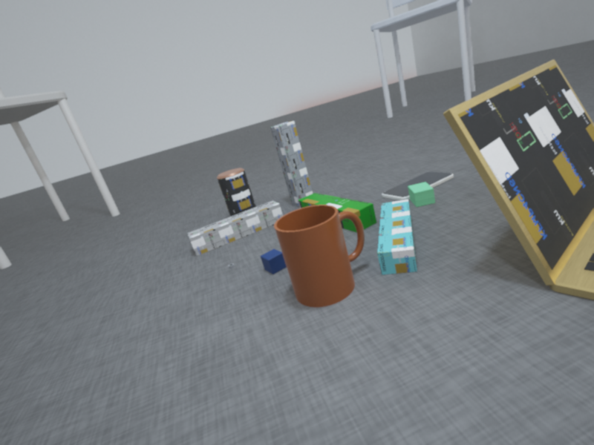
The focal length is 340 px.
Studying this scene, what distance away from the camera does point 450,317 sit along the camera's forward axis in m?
0.353

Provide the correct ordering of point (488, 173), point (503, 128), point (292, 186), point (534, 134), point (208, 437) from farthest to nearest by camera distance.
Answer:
point (292, 186) > point (534, 134) > point (503, 128) > point (488, 173) > point (208, 437)

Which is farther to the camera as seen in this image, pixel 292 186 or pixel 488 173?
pixel 292 186

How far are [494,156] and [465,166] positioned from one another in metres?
0.457

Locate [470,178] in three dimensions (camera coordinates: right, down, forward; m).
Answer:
(0.354, -0.090, 0.703)

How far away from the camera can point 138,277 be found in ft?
2.215

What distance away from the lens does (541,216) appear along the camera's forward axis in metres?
0.369

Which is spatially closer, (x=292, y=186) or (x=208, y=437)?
(x=208, y=437)

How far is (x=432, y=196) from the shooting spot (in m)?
0.629

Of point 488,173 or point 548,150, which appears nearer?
point 488,173

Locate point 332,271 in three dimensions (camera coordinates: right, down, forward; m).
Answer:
(0.042, 0.059, 0.414)

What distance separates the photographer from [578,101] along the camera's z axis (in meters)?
0.524

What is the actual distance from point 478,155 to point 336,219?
16.3 centimetres

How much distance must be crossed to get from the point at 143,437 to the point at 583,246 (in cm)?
49.4

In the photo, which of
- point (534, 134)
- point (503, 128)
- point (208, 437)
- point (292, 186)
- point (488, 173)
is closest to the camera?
point (208, 437)

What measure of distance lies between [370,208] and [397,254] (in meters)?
0.177

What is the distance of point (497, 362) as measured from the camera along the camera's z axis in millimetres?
290

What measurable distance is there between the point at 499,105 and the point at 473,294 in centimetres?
22.0

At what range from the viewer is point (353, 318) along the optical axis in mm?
392

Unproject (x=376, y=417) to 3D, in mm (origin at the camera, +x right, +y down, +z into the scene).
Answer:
(63, 154, 273)

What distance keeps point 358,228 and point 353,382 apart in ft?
0.680

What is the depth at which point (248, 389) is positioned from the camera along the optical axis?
13.16 inches

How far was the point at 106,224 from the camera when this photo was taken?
1216mm
